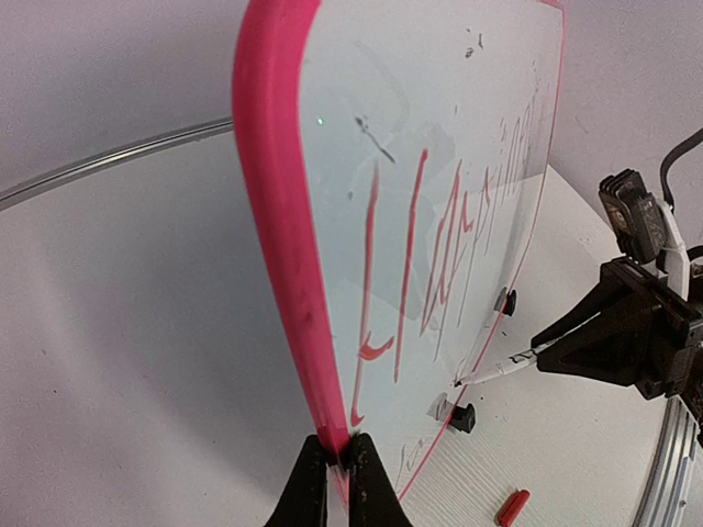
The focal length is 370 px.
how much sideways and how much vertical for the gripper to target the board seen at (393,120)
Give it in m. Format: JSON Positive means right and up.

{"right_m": 0.008, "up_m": 0.082}

